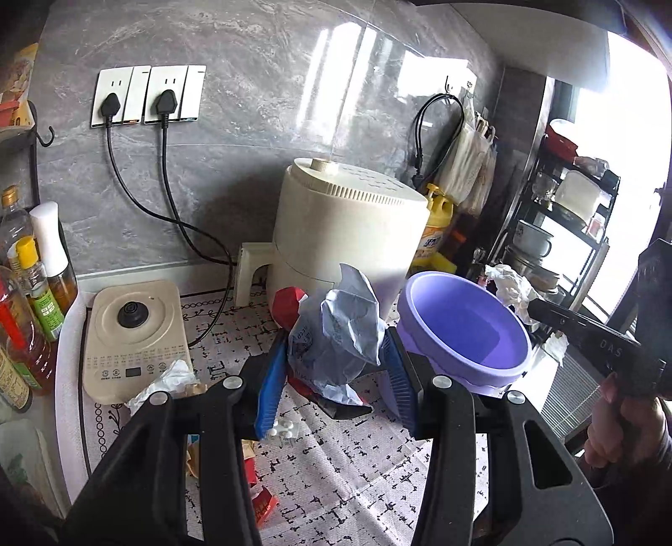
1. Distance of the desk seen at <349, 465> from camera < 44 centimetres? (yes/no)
Yes.
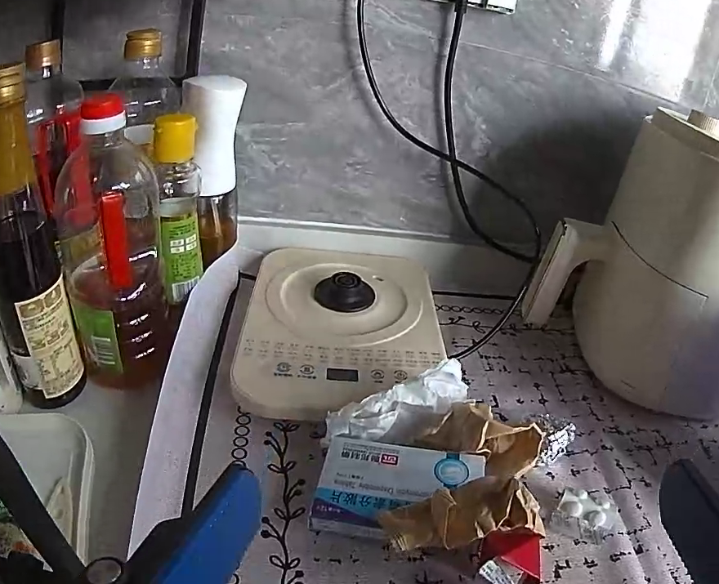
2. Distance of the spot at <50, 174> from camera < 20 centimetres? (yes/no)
No.
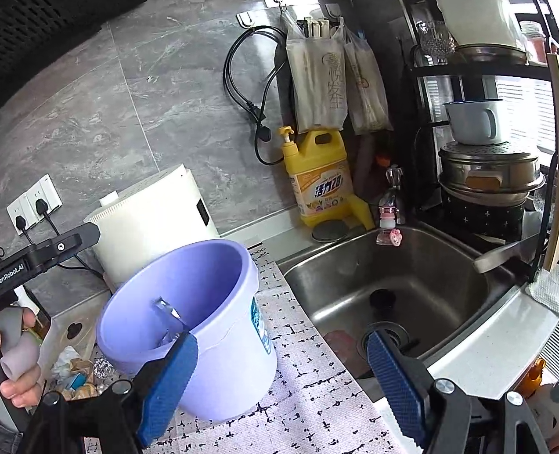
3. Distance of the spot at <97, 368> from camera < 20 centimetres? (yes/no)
No.
